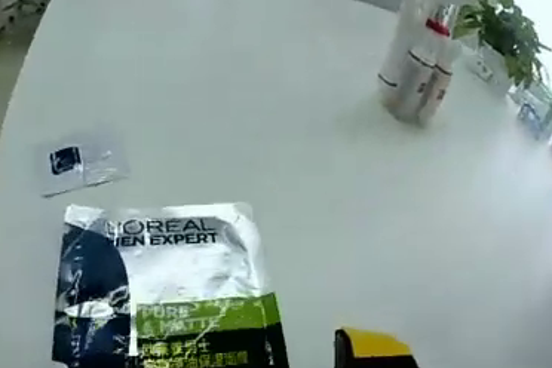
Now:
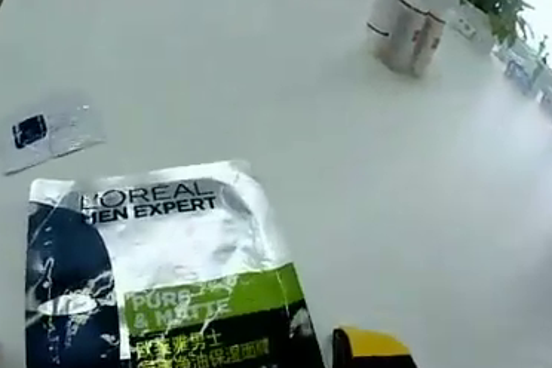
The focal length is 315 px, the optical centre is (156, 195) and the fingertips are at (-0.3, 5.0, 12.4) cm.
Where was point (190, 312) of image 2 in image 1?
[187, 324]
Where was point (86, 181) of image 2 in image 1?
[112, 210]
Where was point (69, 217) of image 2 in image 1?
[96, 239]
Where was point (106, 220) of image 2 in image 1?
[126, 244]
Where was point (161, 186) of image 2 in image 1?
[173, 220]
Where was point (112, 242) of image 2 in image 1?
[130, 263]
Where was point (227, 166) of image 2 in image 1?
[231, 208]
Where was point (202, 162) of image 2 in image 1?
[210, 202]
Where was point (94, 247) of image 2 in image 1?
[115, 265]
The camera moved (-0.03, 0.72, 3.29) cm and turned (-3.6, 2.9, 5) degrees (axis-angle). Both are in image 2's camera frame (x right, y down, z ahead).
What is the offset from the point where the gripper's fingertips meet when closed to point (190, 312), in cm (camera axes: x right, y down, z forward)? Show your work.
Same point in image 1: (187, 324)
Lens distortion: too large to triangulate
Estimated depth ~ 11.8 cm
Right of the camera ~ 1.3 cm
Down from the camera ~ 4.6 cm
From the fingertips = (right, down, depth) - fingertips = (1.3, 4.6, 11.8) - (-0.3, 5.0, 12.4) = (1.6, -0.4, -0.6) cm
Between the fingers? yes
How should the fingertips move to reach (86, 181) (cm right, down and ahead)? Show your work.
Same point in image 1: (112, 210)
Lens distortion: small
Without the rotation = (112, 210) rotated by (3.6, -2.9, -5) degrees = (96, 195)
Disparity in y = 195 - 181 = 14 px
Pixels from centre = 195 - 195 = 0 px
Depth = (focal length * move down - pixels from centre * move ahead) / disparity = (315 * 0.72 - 0 * 3.29) / 14 = (226.8 - 0) / 14 = 226.8 / 14 = 16.2 cm
Right of the camera = (x - centre x) * depth / focal length = (86 - 156) * 16.2 / 315 = -3.6 cm
Down from the camera = (y - centre y) * depth / focal length = (181 - 195) * 16.2 / 315 = -0.7 cm
From the fingertips = (right, down, depth) - fingertips = (-3.6, -0.7, 16.2) - (-0.3, 5.0, 12.4) = (-3.3, -5.7, 3.8) cm
Between the fingers? no
